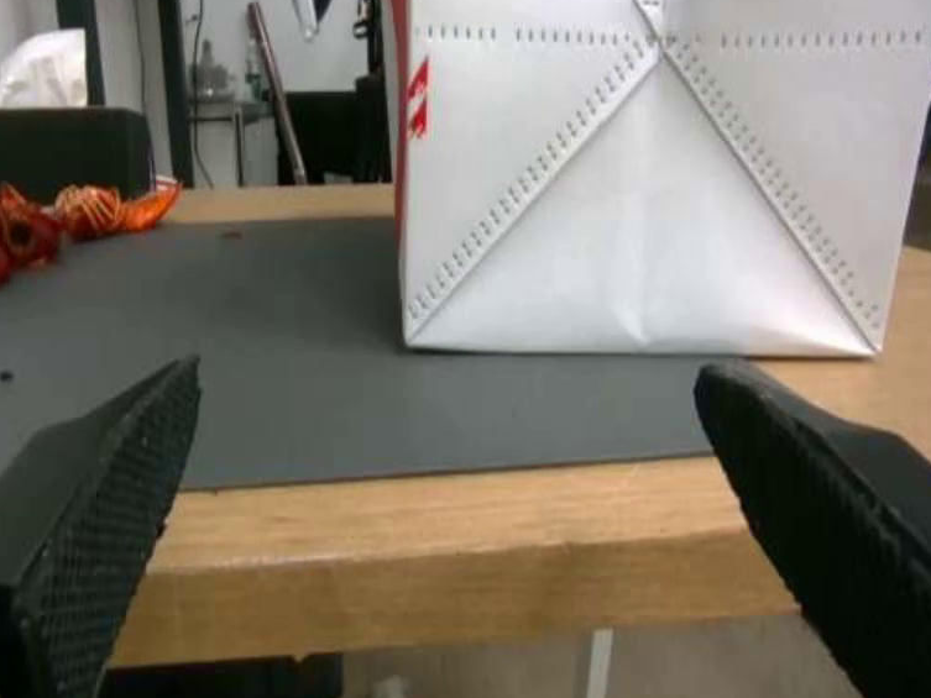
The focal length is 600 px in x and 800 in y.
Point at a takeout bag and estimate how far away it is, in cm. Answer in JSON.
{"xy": [641, 151], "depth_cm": 23.3}
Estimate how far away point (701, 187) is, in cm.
23.3
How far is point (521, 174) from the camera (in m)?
0.237
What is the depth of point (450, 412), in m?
0.210
